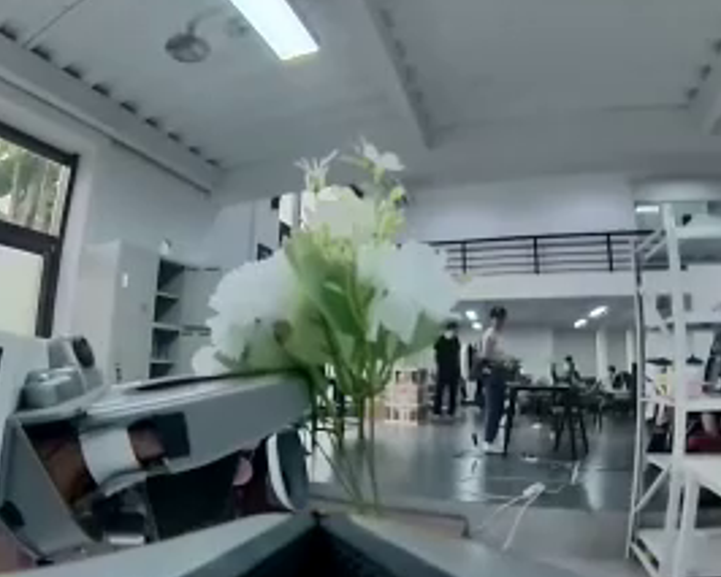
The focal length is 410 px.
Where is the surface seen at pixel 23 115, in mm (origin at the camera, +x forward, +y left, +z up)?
(1944, 2031, 1102)

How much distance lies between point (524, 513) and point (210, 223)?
3.30m

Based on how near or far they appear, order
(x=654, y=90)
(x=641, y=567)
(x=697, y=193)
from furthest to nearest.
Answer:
(x=697, y=193)
(x=654, y=90)
(x=641, y=567)

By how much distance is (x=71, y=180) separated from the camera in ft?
7.96

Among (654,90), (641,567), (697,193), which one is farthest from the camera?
(697,193)

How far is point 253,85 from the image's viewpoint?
2.39 m

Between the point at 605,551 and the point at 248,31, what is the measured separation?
3.67 meters

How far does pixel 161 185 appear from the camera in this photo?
2.92 m

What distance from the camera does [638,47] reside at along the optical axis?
1893mm

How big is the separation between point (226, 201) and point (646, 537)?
3.91 m

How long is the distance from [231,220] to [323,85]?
173.9 cm

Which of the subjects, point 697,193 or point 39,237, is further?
point 697,193

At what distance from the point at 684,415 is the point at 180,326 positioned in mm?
2859

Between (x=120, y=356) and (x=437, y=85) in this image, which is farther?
(x=437, y=85)

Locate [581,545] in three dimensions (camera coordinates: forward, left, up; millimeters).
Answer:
(2163, -1423, -1590)

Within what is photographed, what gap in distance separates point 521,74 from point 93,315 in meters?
2.90

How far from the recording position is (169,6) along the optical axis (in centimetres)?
171.0

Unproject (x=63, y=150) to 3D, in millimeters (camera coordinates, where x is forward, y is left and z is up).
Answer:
(2380, 2046, 1000)

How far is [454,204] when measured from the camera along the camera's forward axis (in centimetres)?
541.5

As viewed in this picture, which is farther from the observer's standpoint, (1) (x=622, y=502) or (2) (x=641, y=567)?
(1) (x=622, y=502)

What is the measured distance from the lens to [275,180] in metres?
3.25

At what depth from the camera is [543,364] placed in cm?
465.6

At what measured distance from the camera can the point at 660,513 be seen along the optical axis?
6.919 ft
